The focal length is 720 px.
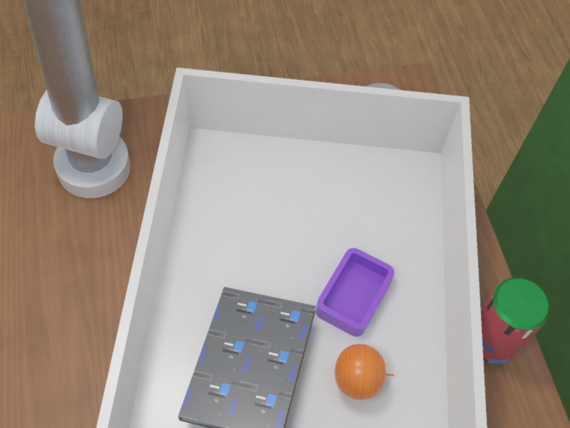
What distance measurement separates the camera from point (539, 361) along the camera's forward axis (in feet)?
3.019

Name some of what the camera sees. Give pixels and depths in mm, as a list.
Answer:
- tray (354, 292): 951 mm
- can (511, 318): 816 mm
- book (249, 362): 850 mm

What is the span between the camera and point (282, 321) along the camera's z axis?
0.881m

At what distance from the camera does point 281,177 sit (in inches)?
41.02

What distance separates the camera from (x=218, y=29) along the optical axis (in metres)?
2.132

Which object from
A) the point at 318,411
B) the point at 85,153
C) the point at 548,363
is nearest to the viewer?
the point at 318,411

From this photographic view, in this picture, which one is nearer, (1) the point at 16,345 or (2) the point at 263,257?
(1) the point at 16,345

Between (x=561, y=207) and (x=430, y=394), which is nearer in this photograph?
(x=430, y=394)

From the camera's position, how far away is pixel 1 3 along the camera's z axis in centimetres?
188.0

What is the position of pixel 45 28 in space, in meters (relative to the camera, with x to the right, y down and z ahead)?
(-0.260, -0.200, 0.784)

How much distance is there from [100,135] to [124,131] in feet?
0.531

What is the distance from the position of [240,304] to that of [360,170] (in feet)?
0.949

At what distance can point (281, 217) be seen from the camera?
1.007 metres

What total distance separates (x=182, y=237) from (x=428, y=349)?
358 millimetres

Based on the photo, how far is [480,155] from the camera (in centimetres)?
194.2

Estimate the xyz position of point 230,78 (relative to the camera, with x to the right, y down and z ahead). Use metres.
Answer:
(-0.074, -0.183, 0.980)

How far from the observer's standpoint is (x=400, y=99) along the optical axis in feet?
3.227

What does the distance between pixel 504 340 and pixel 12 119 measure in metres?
0.758
